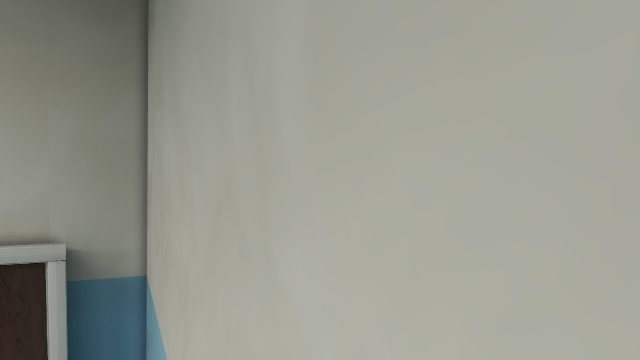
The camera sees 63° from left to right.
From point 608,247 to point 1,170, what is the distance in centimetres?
181.0

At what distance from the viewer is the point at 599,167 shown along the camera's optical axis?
0.165 metres

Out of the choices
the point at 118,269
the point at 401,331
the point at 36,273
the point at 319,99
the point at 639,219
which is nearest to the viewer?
the point at 639,219

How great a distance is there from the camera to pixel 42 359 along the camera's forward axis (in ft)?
5.421

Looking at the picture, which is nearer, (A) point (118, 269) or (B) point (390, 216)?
(B) point (390, 216)

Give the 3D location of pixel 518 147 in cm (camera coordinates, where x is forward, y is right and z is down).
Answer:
(19.7, 7.5, -1.2)

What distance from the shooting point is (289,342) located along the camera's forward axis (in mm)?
440

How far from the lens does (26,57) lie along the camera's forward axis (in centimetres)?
158.9

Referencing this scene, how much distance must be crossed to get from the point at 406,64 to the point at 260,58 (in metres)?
0.273

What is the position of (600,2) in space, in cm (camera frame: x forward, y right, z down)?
(16.4, 8.9, -5.6)

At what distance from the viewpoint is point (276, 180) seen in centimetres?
46.9

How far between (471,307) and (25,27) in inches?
68.31

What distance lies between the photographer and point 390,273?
0.285m

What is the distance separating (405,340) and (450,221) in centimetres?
7.6

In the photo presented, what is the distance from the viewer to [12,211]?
164.5 cm

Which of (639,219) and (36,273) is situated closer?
(639,219)

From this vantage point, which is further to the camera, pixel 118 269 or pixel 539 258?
pixel 118 269

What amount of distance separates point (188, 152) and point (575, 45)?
834 mm

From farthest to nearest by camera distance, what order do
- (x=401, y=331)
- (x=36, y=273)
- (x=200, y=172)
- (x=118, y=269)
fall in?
(x=118, y=269) → (x=36, y=273) → (x=200, y=172) → (x=401, y=331)

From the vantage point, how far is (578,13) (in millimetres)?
172

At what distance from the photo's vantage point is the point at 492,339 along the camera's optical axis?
0.211 metres

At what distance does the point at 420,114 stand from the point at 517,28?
70 millimetres

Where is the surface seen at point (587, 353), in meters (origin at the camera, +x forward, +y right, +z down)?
(0.169, 0.087, 0.057)
